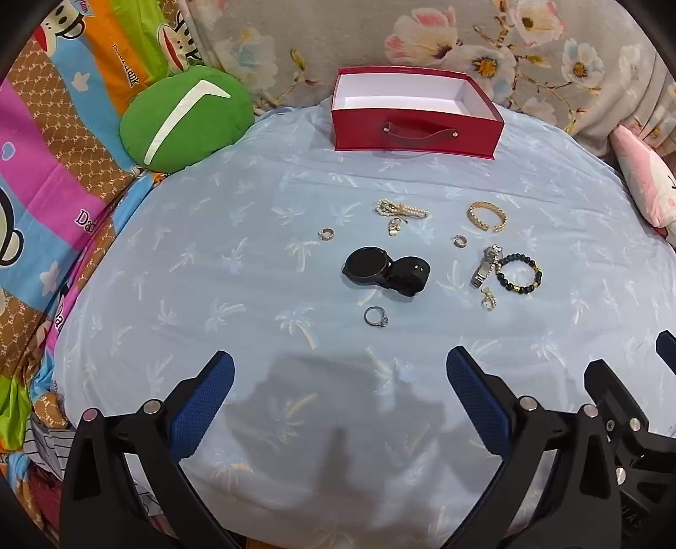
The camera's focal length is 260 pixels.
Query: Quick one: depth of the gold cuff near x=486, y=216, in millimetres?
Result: 319
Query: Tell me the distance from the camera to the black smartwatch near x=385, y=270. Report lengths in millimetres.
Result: 260
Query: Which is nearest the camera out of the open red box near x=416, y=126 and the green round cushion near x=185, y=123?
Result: open red box
